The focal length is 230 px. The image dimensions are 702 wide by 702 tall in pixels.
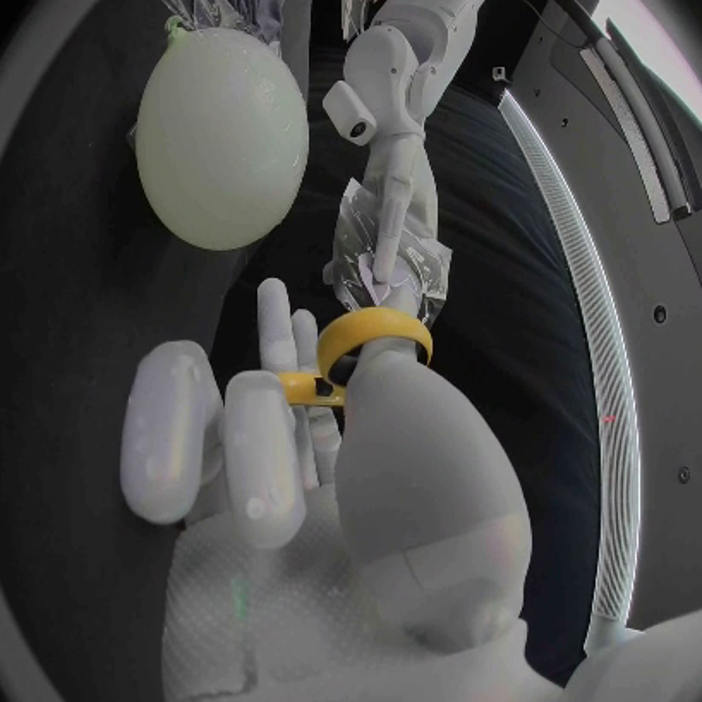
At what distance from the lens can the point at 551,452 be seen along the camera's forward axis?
740 millimetres

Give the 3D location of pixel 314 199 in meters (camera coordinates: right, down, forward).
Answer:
(-0.152, -0.503, 0.888)

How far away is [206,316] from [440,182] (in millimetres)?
1196

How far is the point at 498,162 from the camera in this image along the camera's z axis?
4.114 ft

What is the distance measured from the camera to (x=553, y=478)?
71.0 centimetres

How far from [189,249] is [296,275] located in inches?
20.27

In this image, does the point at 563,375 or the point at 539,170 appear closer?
the point at 563,375

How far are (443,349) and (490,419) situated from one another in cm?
27.9

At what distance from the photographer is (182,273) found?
10.25 inches

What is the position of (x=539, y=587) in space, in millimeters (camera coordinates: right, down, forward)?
(819, 812, 574)

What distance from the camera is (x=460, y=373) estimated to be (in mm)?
776

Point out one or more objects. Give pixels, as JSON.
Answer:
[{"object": "packet", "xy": [429, 272]}]

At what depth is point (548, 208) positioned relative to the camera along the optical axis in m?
1.18

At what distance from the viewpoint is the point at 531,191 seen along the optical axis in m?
1.22

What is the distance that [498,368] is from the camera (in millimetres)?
805

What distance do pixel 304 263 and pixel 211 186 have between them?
662 millimetres

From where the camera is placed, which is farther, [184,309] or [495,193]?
[495,193]
